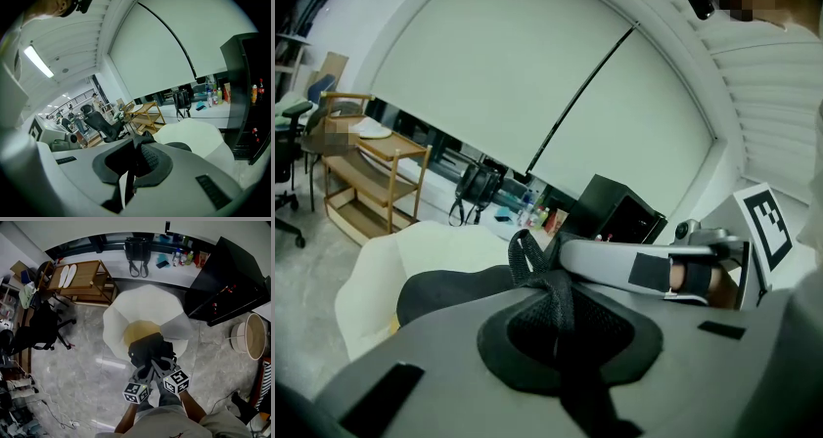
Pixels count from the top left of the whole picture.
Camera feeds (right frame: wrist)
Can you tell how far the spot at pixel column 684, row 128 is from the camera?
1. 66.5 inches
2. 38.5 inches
2.
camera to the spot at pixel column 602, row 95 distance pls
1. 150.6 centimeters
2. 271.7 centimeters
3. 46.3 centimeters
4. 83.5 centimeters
4.
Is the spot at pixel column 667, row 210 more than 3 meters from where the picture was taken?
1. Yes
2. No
2.
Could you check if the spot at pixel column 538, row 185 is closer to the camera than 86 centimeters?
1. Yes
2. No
2.
